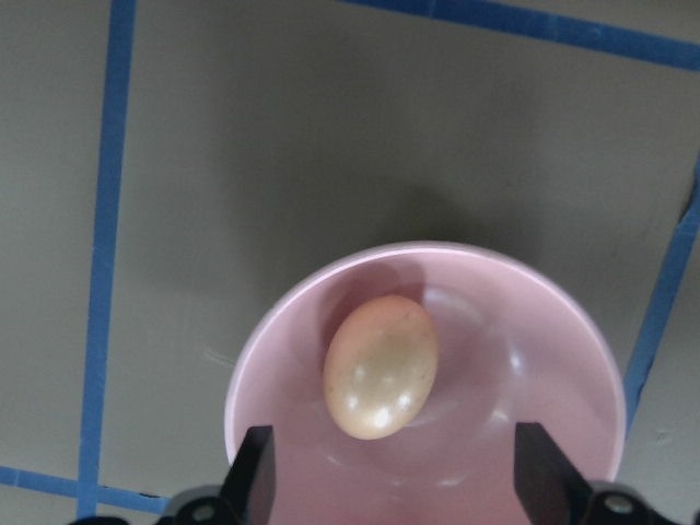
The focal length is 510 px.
depth order the point at (x=552, y=388) vs the point at (x=588, y=327) - farther: The point at (x=552, y=388)
range to the tan egg at (x=381, y=368): 18.9 cm
the pink bowl at (x=547, y=351) depth (from camera): 18.9 cm
